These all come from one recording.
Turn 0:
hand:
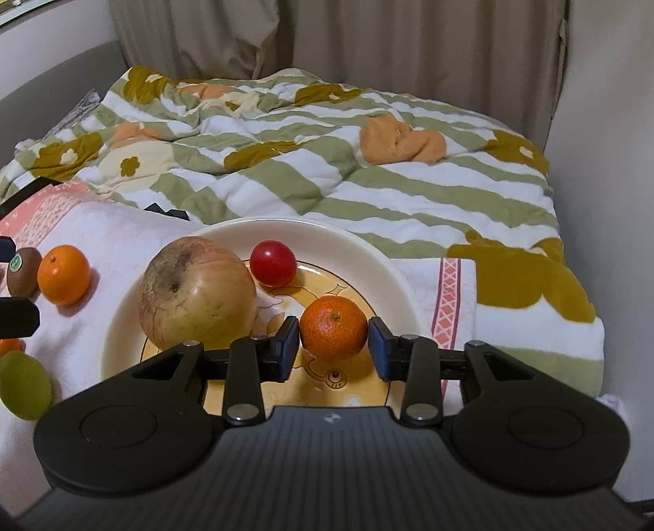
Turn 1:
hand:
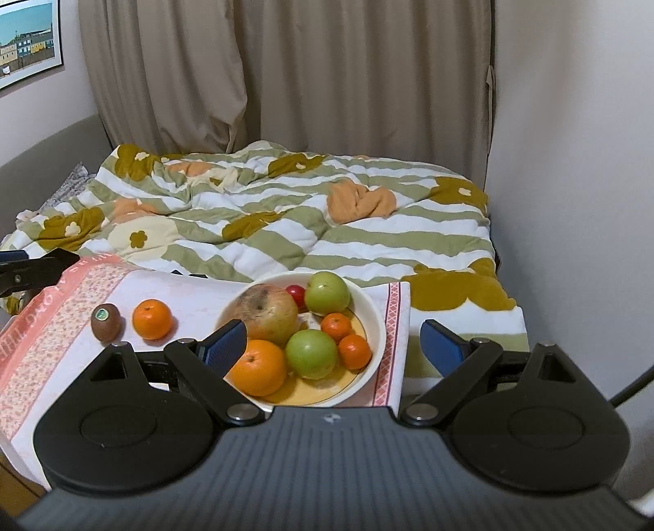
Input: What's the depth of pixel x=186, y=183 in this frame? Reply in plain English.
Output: Looks like 110.1 centimeters.
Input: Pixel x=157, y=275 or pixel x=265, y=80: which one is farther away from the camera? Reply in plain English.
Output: Farther: pixel x=265, y=80
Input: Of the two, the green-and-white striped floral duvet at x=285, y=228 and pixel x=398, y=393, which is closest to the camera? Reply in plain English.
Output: It looks like pixel x=398, y=393 is nearer.
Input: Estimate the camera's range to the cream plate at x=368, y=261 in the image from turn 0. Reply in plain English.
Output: Close to 19.9 centimeters.
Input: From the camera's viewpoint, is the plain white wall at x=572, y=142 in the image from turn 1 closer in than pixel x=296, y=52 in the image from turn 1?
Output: Yep.
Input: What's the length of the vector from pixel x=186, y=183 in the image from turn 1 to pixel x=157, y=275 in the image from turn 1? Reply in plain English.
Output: Approximately 75.4 centimeters.
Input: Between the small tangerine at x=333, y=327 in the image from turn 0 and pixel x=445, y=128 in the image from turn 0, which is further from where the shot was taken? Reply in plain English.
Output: My answer is pixel x=445, y=128 in the image from turn 0.
